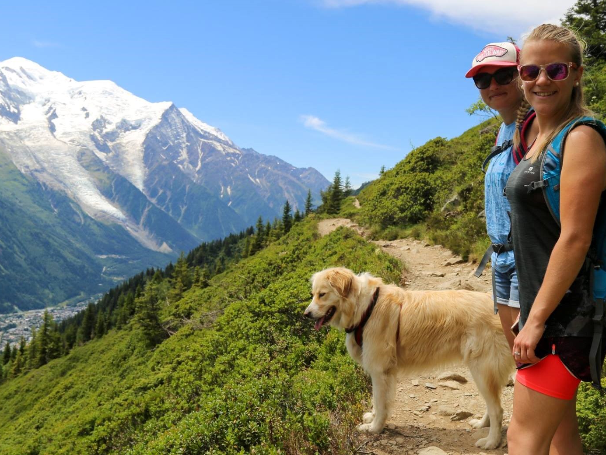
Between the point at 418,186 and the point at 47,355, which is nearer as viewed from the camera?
the point at 418,186

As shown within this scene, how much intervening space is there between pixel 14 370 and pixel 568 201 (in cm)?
8921

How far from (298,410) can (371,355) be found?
1.15 metres

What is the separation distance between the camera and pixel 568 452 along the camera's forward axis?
2.49 m

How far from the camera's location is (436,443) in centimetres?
537

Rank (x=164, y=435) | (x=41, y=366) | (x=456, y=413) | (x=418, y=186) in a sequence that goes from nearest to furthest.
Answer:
(x=456, y=413)
(x=164, y=435)
(x=418, y=186)
(x=41, y=366)

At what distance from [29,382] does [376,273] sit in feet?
175

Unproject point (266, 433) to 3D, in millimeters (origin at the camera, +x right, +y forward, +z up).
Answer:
(-409, 4965, -2290)

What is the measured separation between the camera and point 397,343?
5569 millimetres

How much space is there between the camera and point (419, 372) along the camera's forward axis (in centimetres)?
566

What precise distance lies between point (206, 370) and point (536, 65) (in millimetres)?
10398

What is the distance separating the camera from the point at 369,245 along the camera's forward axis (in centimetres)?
1770

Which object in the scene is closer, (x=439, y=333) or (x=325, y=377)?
(x=439, y=333)

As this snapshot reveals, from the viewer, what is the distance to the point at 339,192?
53.6 m

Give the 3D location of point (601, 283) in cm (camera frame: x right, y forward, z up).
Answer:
(141, 216, -27)

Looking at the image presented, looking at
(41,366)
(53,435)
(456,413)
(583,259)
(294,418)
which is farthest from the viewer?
(41,366)

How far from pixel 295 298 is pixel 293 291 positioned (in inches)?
22.3

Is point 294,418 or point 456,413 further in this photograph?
point 456,413

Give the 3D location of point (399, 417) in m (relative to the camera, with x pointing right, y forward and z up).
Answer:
(1.30, 6.07, -2.57)

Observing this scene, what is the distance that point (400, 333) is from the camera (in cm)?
554

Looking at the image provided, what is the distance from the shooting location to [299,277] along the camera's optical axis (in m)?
14.2

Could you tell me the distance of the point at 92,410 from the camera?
17.7 m

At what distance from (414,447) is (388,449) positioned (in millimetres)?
332
